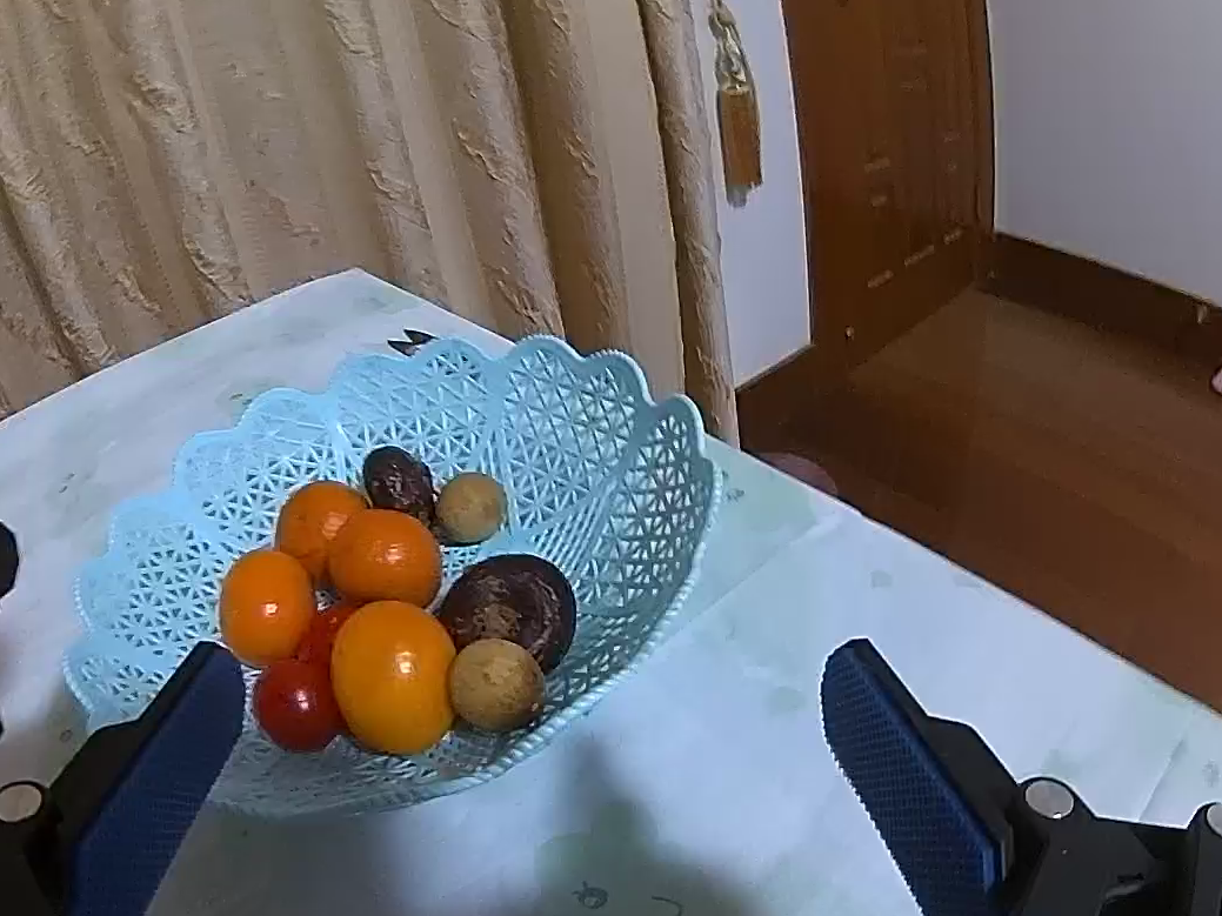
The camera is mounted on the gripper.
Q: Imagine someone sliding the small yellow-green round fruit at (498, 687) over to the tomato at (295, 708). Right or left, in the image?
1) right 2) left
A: 2) left
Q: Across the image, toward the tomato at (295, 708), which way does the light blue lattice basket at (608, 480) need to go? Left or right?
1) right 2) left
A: 2) left
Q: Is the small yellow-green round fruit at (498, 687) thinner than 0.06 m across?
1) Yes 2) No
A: 1) Yes
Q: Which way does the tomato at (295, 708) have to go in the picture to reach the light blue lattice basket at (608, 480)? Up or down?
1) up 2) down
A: 1) up
